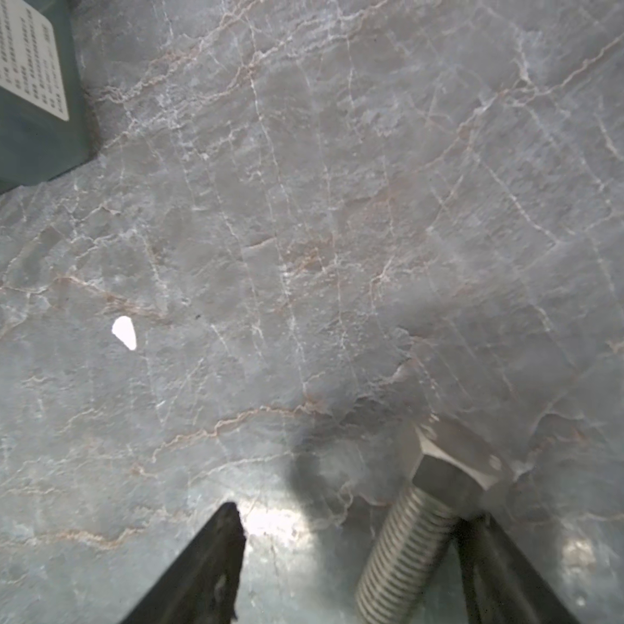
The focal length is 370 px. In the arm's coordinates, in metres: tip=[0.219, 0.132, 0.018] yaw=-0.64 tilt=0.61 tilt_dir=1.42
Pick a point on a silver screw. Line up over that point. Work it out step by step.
Silver screw: pixel (411, 543)
Where the gripper would land: (356, 504)
Offset right in the picture ≈ 0.018 m
Offset up in the picture ≈ 0.000 m
Picture right, in the arm's axes = (cos(yaw), sin(yaw)) = (cos(-0.64), sin(-0.64)) = (0.802, -0.597)
Picture up, in the arm's axes = (-sin(yaw), cos(yaw)) = (0.597, 0.802)
Move = offset right * picture right + offset up * picture up = 0.018 * (0.802, -0.597) + 0.000 * (0.597, 0.802) = (0.014, -0.011) m
Target = tip + move = (0.219, 0.132) + (0.014, -0.011) = (0.233, 0.121) m
Distance to move = sqrt(0.014^2 + (-0.011)^2) = 0.018 m
Lined up already (within 0.02 m)? 0.018 < 0.02, so yes
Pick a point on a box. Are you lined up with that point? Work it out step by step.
Box: pixel (14, 120)
Where the gripper would land: (356, 504)
Offset right in the picture ≈ -0.092 m
Offset up in the picture ≈ 0.104 m
Picture right, in the arm's axes = (cos(yaw), sin(yaw)) = (cos(-0.64), sin(-0.64)) = (0.802, -0.597)
Picture up, in the arm's axes = (-sin(yaw), cos(yaw)) = (0.597, 0.802)
Move = offset right * picture right + offset up * picture up = -0.092 * (0.802, -0.597) + 0.104 * (0.597, 0.802) = (-0.012, 0.138) m
Target = tip + move = (0.219, 0.132) + (-0.012, 0.138) = (0.207, 0.270) m
Distance to move = sqrt((-0.012)^2 + 0.138^2) = 0.139 m
Lined up (within 0.02 m)? 0.139 >= 0.02, so no
